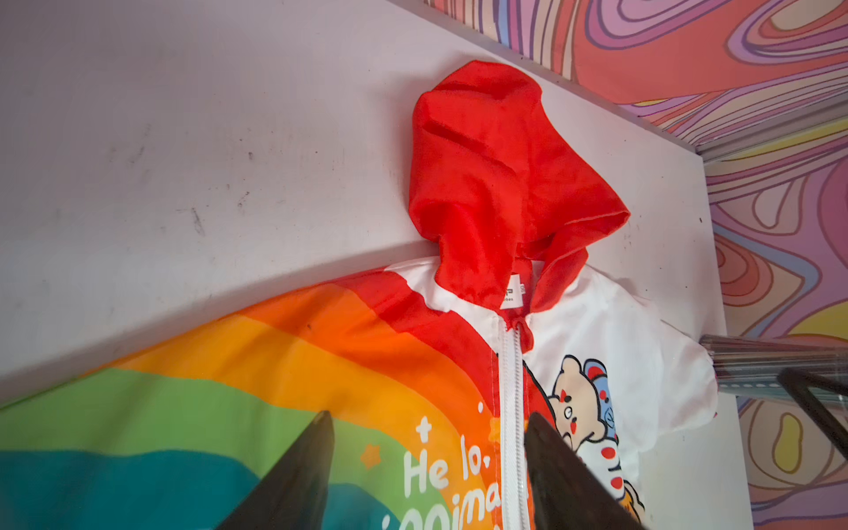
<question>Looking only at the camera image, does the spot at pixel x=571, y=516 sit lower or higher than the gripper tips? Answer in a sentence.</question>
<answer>In the camera image, the spot at pixel x=571, y=516 appears lower than the gripper tips.</answer>
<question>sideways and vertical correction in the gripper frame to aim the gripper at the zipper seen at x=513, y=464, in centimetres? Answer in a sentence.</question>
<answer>The sideways and vertical offset from the gripper's axis to the zipper seen at x=513, y=464 is 8 cm right and 19 cm down.</answer>
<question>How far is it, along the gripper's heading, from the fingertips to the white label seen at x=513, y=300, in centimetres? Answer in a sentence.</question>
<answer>Ignoring sideways offset, the white label seen at x=513, y=300 is ahead of the fingertips along the tool axis by 18 cm.</answer>
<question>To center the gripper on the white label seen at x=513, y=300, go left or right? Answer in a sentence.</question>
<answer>With the gripper as reference, the white label seen at x=513, y=300 sits to the right.</answer>
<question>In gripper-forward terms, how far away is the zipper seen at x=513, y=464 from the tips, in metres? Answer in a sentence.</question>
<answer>Projected onto the approach axis, the distance from the fingertips to the zipper seen at x=513, y=464 comes to 0.10 m.</answer>
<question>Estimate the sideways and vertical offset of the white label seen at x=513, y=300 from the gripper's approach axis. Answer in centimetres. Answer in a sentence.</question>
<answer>To line the gripper up with the white label seen at x=513, y=300 in its own frame, it should move 9 cm right and 8 cm down.</answer>
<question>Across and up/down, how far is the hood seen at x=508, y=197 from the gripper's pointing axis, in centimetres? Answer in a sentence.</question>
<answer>The sideways and vertical offset from the gripper's axis to the hood seen at x=508, y=197 is 7 cm right and 2 cm up.</answer>
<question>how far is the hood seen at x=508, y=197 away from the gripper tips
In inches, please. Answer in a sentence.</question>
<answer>From the end effector fingertips to the hood seen at x=508, y=197 it is 7 in.</answer>
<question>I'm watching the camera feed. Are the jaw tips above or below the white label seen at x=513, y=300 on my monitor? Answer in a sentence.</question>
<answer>In the camera image, the jaw tips are below the white label seen at x=513, y=300.</answer>
